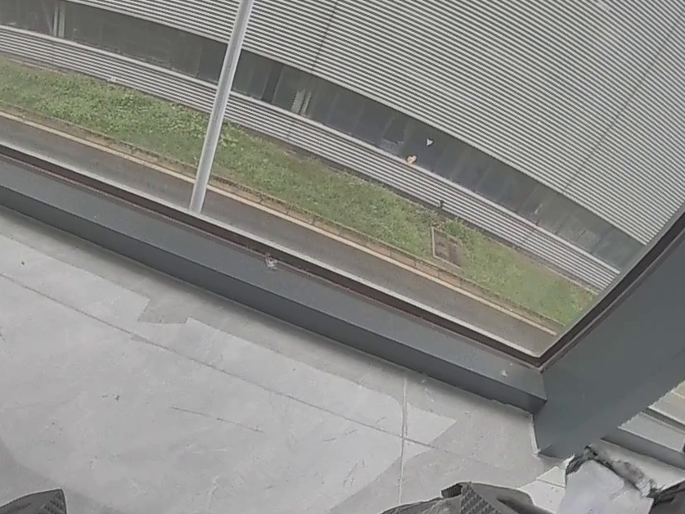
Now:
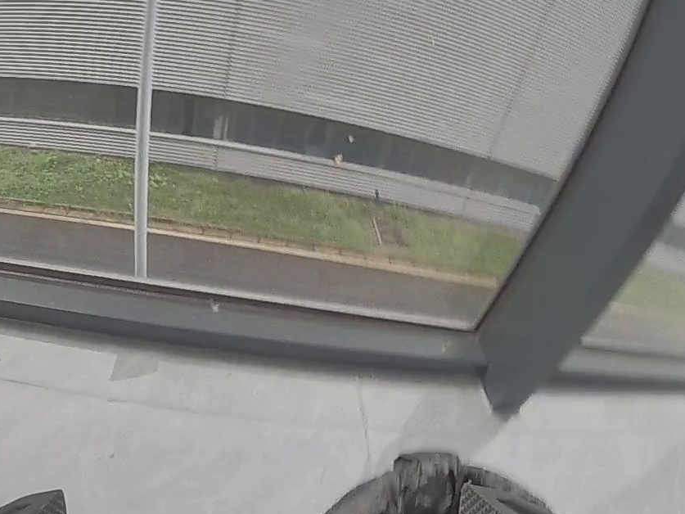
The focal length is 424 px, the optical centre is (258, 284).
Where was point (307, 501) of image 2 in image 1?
[322, 504]
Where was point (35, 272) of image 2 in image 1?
[85, 181]
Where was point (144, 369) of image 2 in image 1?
[177, 312]
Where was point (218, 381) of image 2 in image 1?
[255, 346]
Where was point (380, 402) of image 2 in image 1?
[424, 413]
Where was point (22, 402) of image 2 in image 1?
[35, 314]
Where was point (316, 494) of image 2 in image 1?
[333, 499]
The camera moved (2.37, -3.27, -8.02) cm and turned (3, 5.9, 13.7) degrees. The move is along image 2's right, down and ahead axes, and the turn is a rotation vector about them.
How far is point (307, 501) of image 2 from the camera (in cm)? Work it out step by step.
Match in image 1: (322, 504)
Lens distortion: too large to triangulate
Depth by eye ≈ 53.6 cm
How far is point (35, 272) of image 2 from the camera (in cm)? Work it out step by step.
Match in image 1: (85, 181)
Lens distortion: too large to triangulate
Depth by eye ≈ 70.2 cm
